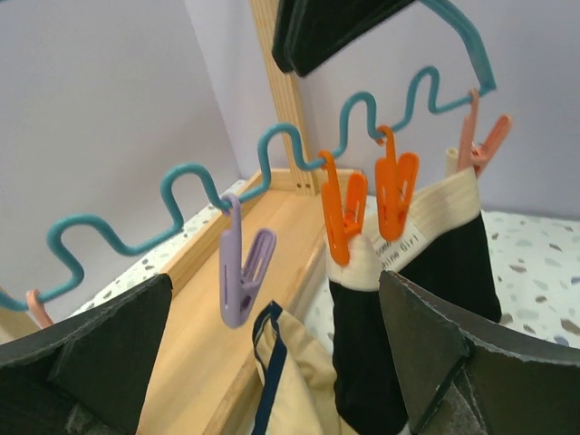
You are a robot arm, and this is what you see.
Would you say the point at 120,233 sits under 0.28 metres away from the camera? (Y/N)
N
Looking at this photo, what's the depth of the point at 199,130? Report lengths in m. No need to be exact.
About 0.77 metres.
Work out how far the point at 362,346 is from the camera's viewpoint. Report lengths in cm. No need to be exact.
Estimated at 23 centimetres.
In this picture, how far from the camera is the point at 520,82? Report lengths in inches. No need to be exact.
Maybe 19 inches.
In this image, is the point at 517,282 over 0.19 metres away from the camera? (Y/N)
Y
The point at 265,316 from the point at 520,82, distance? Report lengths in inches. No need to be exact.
About 18 inches.
